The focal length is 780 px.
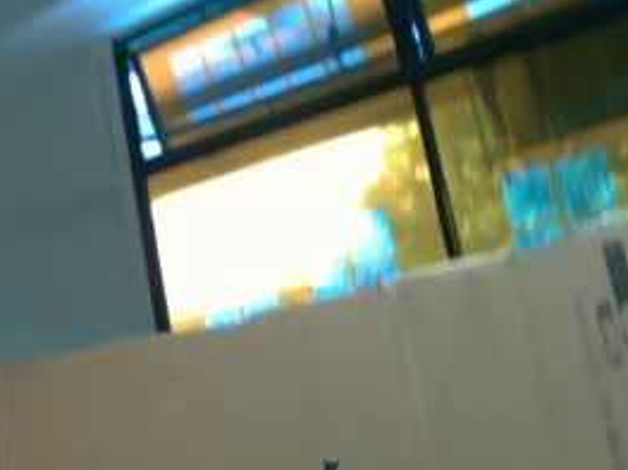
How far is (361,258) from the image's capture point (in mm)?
2866

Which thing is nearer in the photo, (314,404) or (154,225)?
(314,404)

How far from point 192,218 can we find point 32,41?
984 mm

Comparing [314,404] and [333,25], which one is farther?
[333,25]

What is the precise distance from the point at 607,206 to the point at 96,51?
207.9cm

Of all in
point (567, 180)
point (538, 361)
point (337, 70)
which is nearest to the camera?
point (538, 361)

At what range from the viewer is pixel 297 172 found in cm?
298.7

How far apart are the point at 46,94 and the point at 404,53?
5.160 feet

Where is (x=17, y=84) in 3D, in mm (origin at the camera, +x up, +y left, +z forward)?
(682, 1339, 3383)

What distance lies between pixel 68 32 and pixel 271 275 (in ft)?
4.229

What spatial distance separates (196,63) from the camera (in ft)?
10.410

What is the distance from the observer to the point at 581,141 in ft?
8.641

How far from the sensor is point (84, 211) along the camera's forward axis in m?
3.208

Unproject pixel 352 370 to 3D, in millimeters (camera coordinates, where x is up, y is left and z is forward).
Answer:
(-162, -43, 932)

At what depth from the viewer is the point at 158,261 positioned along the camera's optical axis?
10.297 ft

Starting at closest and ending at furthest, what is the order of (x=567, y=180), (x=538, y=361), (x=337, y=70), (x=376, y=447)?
(x=538, y=361), (x=376, y=447), (x=567, y=180), (x=337, y=70)

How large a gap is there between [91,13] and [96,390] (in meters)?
2.238

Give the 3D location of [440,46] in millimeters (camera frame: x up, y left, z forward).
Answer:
(662, -434, 2815)

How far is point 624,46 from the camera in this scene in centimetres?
259.2

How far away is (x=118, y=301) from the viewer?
3117 mm

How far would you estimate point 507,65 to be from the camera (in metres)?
2.727

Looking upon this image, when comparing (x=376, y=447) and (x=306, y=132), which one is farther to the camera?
(x=306, y=132)

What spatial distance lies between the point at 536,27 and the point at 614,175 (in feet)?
1.818
